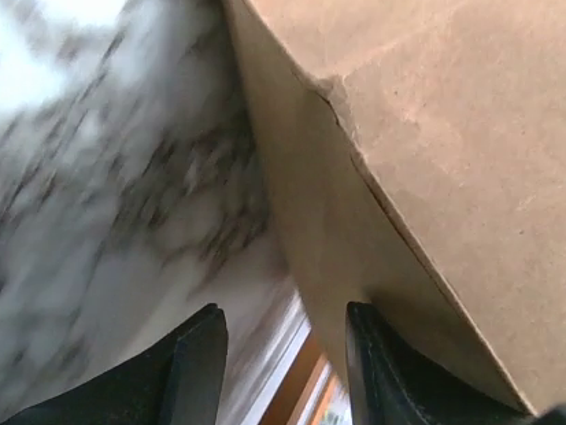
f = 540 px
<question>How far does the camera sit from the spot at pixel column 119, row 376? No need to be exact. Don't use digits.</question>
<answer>ninety-two millimetres</answer>
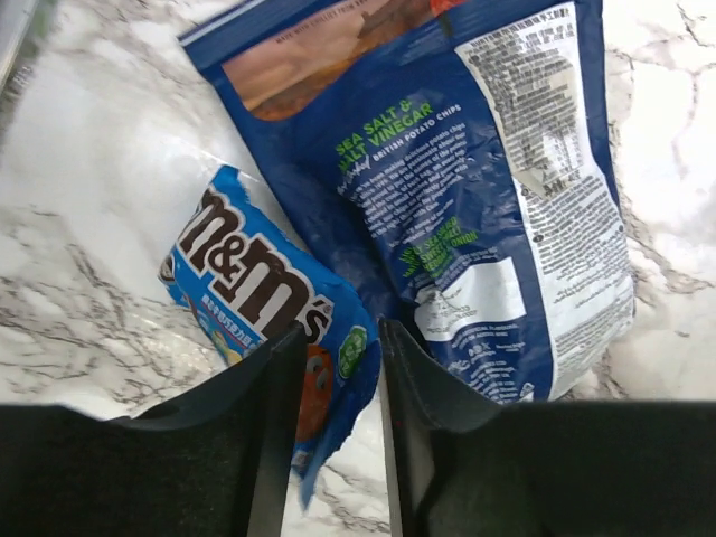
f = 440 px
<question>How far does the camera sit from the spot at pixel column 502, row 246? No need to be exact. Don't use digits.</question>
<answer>one hundred sixty millimetres</answer>
